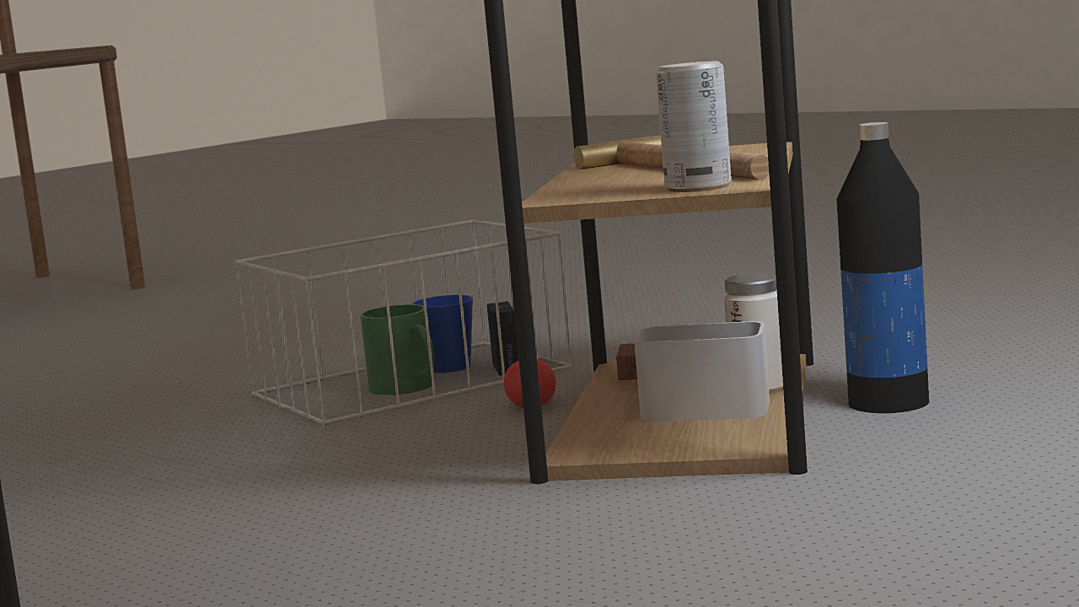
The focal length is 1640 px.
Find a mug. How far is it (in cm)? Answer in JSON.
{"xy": [404, 349], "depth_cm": 207.5}
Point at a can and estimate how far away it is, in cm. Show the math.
Position in the image: (694, 126)
Endpoints: (688, 62), (698, 190)
Size in pixels = √((698 − 688)² + (190 − 62)²) = 128 px
True size ≈ 12.3 cm
Distance from the camera = focal length × true size / size in pixels = 1640 × 12.3 / 128 = 157.6 cm
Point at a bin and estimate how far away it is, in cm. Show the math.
Position in the image: (702, 372)
Endpoints: (637, 375), (767, 369)
Size in pixels = √((767 − 637)² + (375 − 369)²) = 130 px
True size ≈ 13.9 cm
Distance from the camera = focal length × true size / size in pixels = 1640 × 13.9 / 130 = 175.4 cm
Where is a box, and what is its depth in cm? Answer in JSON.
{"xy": [505, 334], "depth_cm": 212.8}
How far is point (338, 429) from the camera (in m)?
1.938
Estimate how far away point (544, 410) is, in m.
1.938
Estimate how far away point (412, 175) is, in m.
4.738
